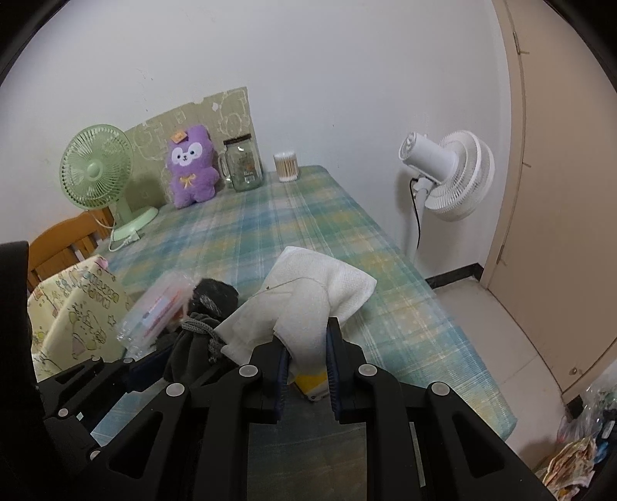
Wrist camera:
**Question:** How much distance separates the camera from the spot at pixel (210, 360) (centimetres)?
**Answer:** 13.2 centimetres

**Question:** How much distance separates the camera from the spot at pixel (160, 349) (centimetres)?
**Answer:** 13.0 centimetres

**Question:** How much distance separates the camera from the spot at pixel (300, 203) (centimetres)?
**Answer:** 44.3 centimetres

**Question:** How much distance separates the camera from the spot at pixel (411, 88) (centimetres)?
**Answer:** 55.2 centimetres

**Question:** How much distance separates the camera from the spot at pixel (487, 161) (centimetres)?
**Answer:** 43.6 centimetres

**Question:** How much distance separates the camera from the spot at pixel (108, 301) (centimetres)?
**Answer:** 20.1 centimetres

